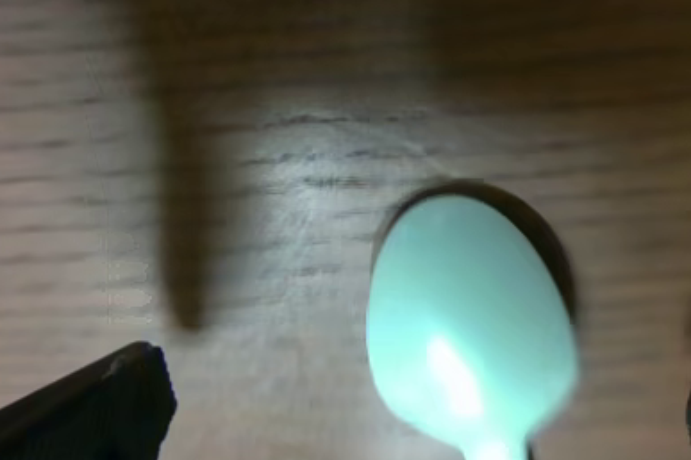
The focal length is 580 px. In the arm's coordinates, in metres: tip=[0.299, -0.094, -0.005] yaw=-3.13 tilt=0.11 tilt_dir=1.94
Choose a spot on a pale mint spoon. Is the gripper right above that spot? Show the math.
Pale mint spoon: at (472, 350)
Where the gripper would land: (419, 386)
Offset right in the image ≈ 0.008 m
Offset up in the image ≈ 0.009 m
Image right, in the arm's axes = (cos(yaw), sin(yaw)) = (cos(-3.13), sin(-3.13)) = (-1.000, -0.012)
Image up, in the arm's axes = (-sin(yaw), cos(yaw)) = (0.012, -1.000)
Move = offset right * image right + offset up * image up = 0.008 * (-1.000, -0.012) + 0.009 * (0.012, -1.000) = (-0.008, -0.009) m
Goal = tip + move = (0.299, -0.094) + (-0.008, -0.009) = (0.291, -0.103) m
Length of the move = sqrt((-0.008)^2 + (-0.009)^2) = 0.012 m
Lined up (within 0.02 m)? 0.012 < 0.02, so yes
